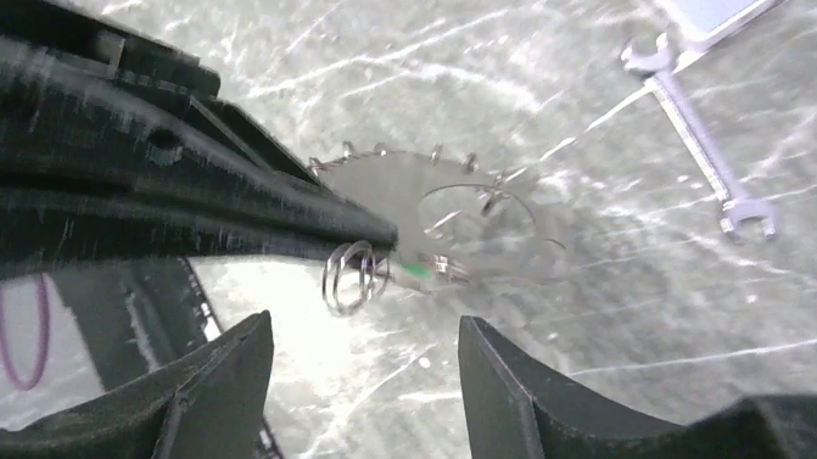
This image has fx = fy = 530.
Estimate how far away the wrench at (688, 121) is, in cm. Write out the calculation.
Real size: about 14.0 cm
Edge pixels: (648, 55), (749, 221)
Size in the image = sqrt((749 - 648)^2 + (221 - 55)^2) = 194 px
Depth = focal length * real size / size in the image = 530 * 14.0 / 194 = 38.2 cm
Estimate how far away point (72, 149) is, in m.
0.116
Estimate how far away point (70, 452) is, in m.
0.055
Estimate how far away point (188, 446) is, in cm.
8.4
